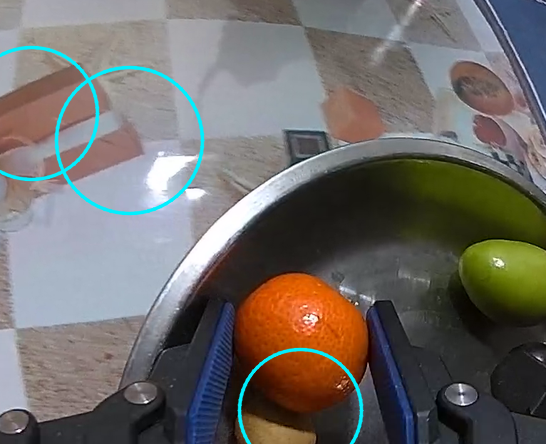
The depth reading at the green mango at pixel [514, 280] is 152 millimetres.
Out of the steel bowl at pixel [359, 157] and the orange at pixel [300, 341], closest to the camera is the orange.
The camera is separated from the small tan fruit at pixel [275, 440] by 116 millimetres.
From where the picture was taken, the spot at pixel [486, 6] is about 279 millimetres away.
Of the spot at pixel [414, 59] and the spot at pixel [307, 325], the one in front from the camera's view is the spot at pixel [307, 325].
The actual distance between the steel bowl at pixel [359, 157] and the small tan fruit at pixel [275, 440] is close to 95 millimetres.
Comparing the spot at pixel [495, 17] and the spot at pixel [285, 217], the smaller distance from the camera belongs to the spot at pixel [285, 217].
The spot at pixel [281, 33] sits 196 millimetres from the camera.
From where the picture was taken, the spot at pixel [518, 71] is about 260 millimetres away.
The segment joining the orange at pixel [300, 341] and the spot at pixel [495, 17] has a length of 302 millimetres.
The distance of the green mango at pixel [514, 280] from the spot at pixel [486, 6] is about 238 millimetres.
